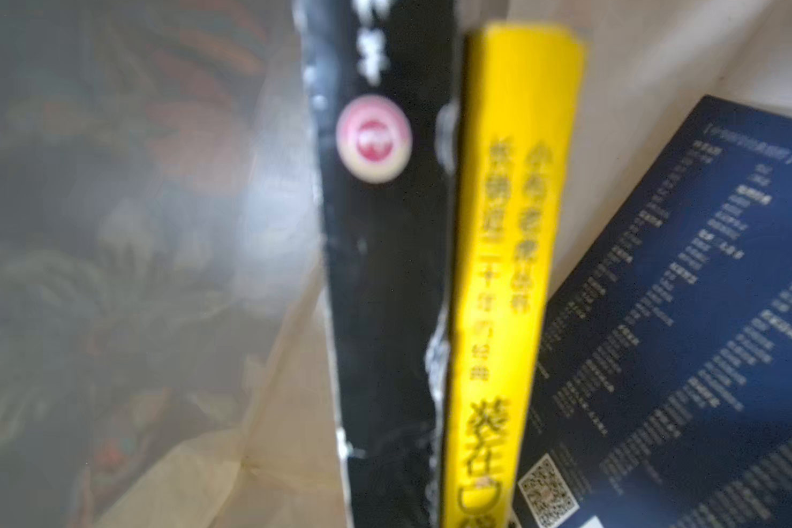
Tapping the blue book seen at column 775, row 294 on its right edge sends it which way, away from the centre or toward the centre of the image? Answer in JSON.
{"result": "toward the centre"}
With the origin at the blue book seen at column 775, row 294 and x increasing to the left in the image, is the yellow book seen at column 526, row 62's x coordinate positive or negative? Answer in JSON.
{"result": "positive"}
